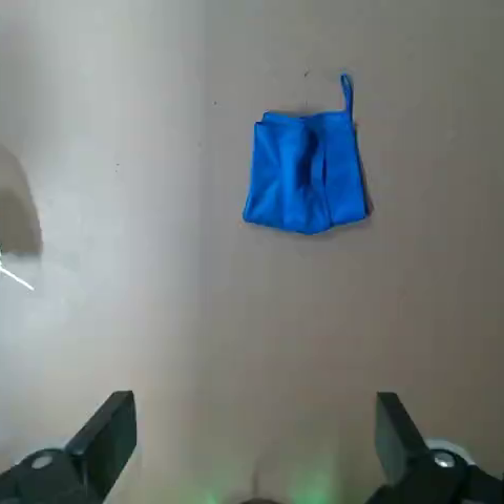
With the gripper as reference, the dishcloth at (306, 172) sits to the right.
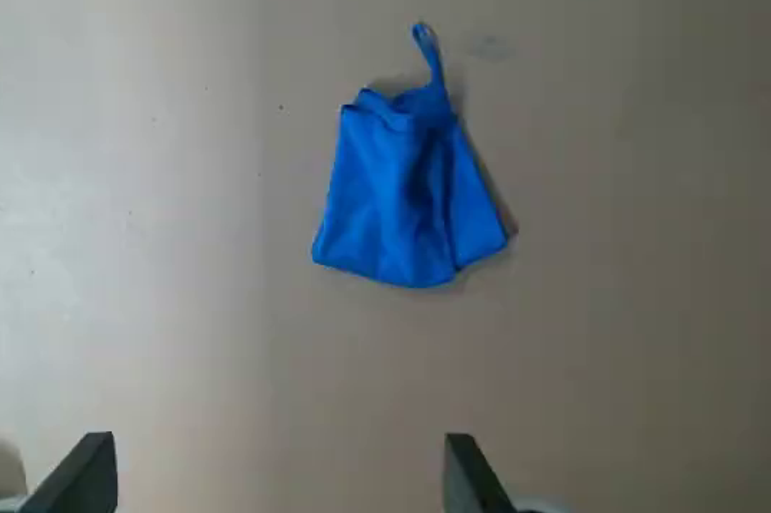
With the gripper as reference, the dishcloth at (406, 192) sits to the right.
